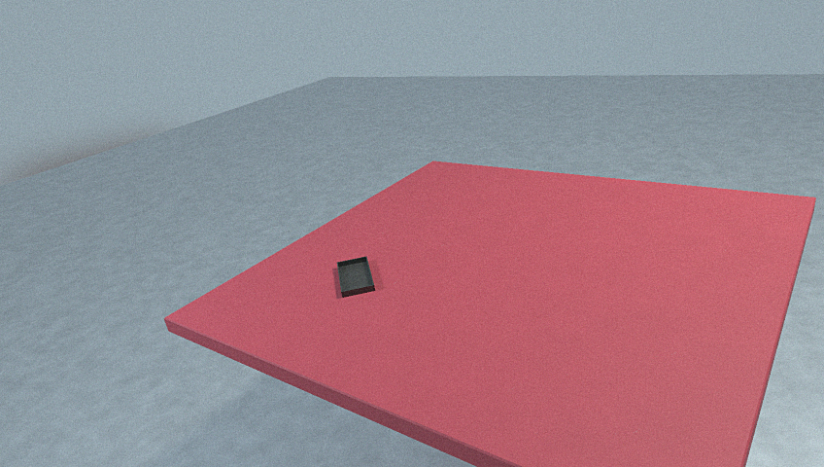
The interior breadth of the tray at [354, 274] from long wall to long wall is 5.3cm.
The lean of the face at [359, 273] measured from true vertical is 90 degrees.
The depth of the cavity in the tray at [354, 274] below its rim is 1.0cm.
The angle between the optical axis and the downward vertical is 65 degrees.
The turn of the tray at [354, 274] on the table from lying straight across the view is 79 degrees.
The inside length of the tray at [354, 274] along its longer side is 11.0cm.
